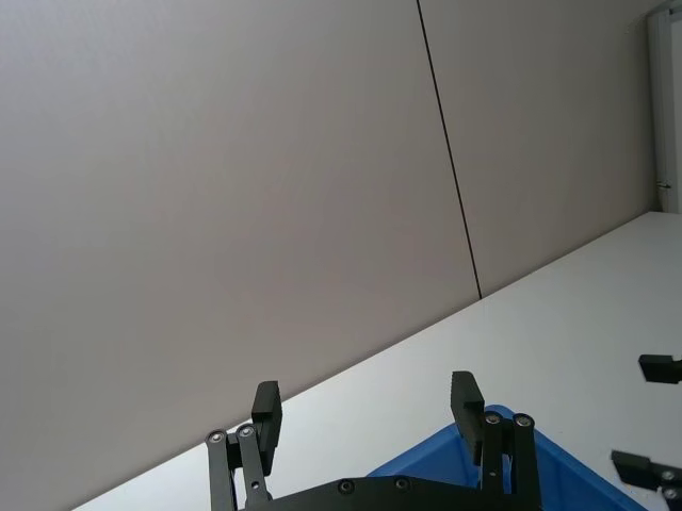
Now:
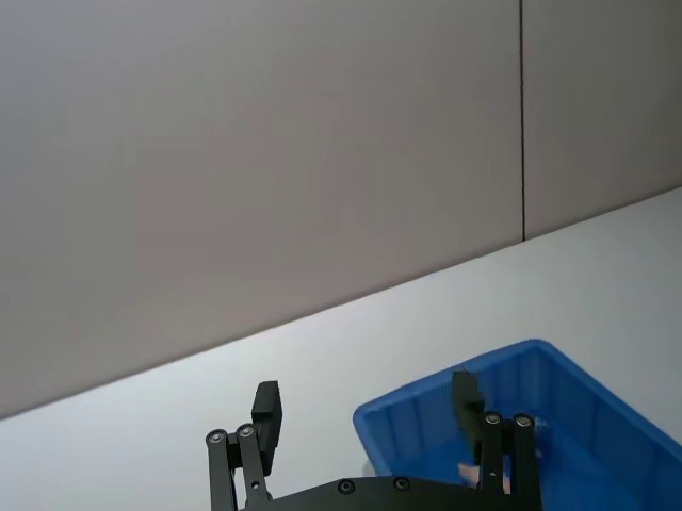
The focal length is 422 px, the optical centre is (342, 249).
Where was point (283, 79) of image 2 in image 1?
[228, 182]
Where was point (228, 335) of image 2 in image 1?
[198, 437]
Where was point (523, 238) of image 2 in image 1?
[480, 296]
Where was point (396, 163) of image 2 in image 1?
[346, 243]
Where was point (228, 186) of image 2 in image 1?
[184, 287]
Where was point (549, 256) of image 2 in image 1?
[505, 311]
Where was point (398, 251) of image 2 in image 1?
[360, 327]
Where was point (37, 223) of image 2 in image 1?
out of view
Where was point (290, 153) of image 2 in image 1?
[242, 248]
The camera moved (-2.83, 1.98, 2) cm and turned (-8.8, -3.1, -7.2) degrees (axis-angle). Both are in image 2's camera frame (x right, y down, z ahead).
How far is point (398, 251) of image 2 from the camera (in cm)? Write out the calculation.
In image 1: (360, 327)
Lens distortion: small
With the camera's turn undone = (360, 327) rotated by (8.8, 3.1, 7.2) degrees = (377, 265)
Parallax in x = 377 - 398 = -21 px
Pixels from centre = 377 - 342 = 35 px
Depth = (focal length * move right - pixels from centre * move ahead) / parallax = (422 * (-2.83) - 35 * 2) / (-21) = (-1194.26 - 70) / (-21) = -1264.26 / (-21) = 60.2 cm
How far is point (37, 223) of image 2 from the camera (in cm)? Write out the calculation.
In image 1: out of view, so can't triangulate
Depth: about 44.8 cm
